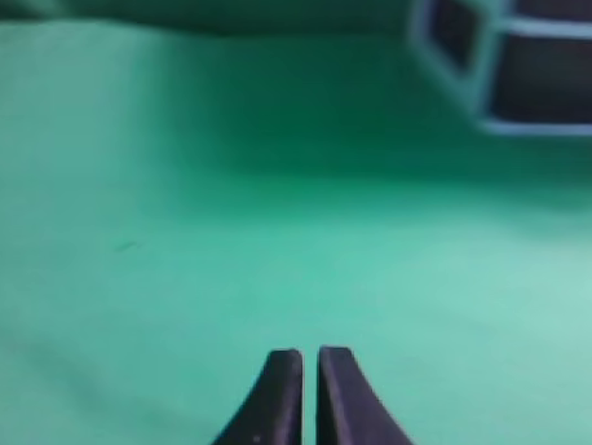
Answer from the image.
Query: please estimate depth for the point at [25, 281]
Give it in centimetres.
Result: 36.6 cm
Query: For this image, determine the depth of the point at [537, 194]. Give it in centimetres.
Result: 50.6 cm
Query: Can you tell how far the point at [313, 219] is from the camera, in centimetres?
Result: 44.7 cm
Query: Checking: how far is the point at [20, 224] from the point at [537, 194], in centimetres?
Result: 38.0 cm
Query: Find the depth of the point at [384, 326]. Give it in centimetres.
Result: 36.2 cm
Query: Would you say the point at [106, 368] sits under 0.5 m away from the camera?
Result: Yes
